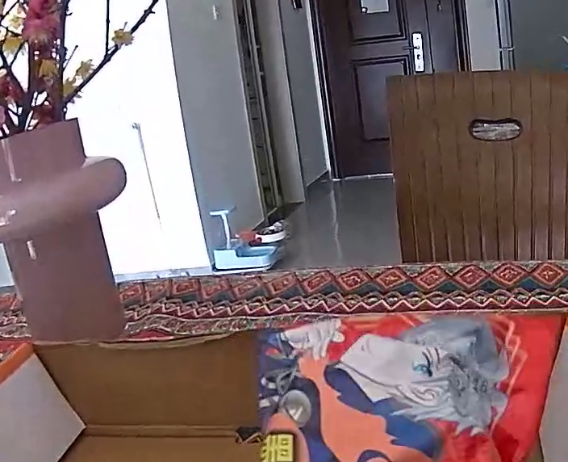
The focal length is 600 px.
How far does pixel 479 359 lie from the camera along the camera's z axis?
147mm

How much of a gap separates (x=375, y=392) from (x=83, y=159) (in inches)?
15.64

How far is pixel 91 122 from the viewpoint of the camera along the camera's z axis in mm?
2834

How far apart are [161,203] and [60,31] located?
8.207 ft

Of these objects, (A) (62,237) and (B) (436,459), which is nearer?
(B) (436,459)

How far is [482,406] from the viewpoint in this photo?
13.5cm

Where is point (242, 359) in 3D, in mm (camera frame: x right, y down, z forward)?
(-23, 69, 319)

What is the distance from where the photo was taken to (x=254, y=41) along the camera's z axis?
143.58 inches

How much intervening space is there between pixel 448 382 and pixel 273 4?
4016 mm

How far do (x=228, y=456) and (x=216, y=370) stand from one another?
49mm

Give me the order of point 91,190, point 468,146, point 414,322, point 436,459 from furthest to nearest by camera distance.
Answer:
1. point 468,146
2. point 91,190
3. point 414,322
4. point 436,459

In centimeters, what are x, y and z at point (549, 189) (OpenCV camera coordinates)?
(45.9, -8.6, 98.2)

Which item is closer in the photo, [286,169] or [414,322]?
[414,322]

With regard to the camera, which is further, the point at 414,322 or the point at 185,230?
the point at 185,230

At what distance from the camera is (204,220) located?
2.898m

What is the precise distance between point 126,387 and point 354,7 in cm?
448.2

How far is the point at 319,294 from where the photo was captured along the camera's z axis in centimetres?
53.3

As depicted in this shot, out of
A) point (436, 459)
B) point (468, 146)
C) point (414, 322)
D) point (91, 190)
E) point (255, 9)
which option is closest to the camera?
point (436, 459)

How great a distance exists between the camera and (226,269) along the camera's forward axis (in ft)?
9.644

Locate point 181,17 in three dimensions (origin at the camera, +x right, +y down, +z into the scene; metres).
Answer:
(-0.516, -1.047, 2.775)

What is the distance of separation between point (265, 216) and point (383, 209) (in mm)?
746

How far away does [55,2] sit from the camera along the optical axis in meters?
0.393

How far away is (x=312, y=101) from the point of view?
14.477 feet
